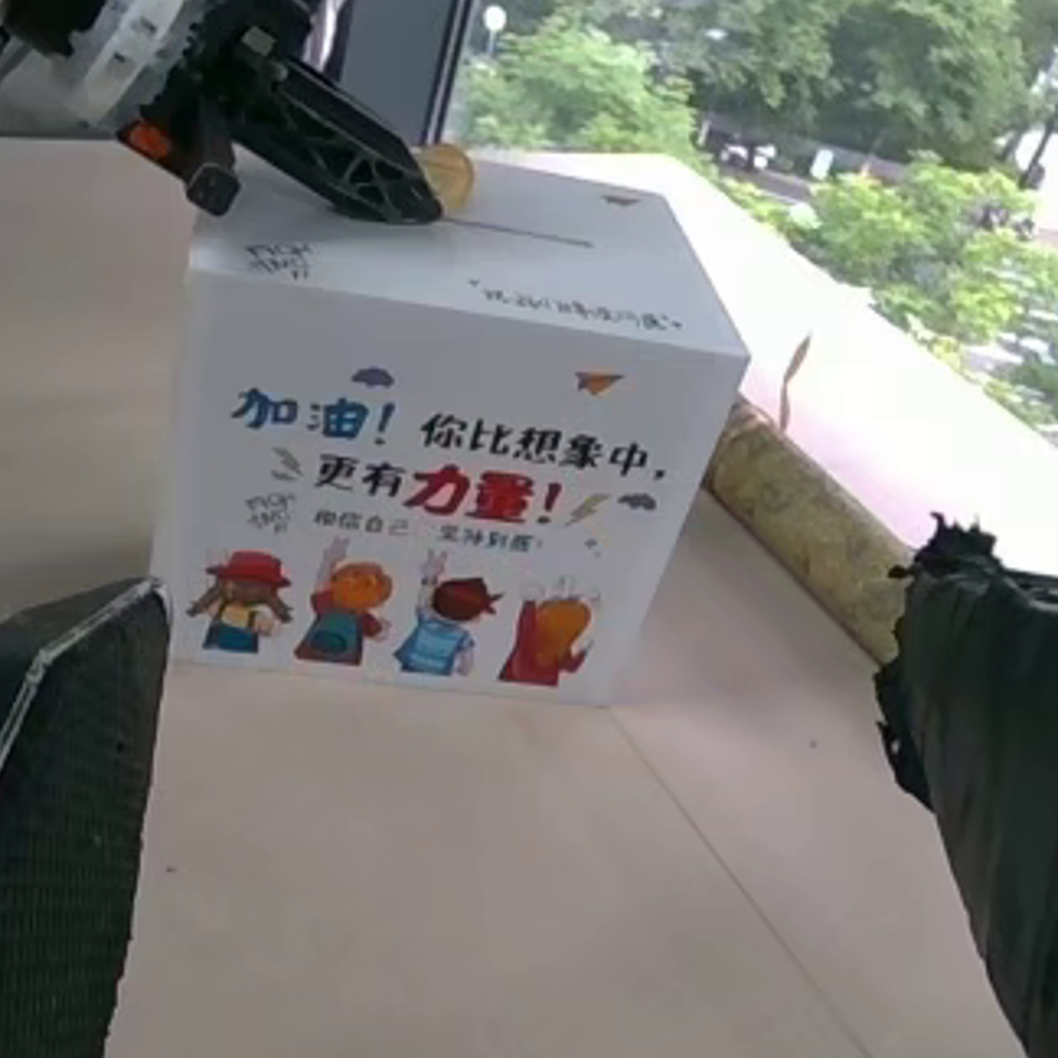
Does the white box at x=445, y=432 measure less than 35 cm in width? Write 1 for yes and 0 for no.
1

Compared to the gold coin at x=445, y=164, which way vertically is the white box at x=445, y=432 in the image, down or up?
Down

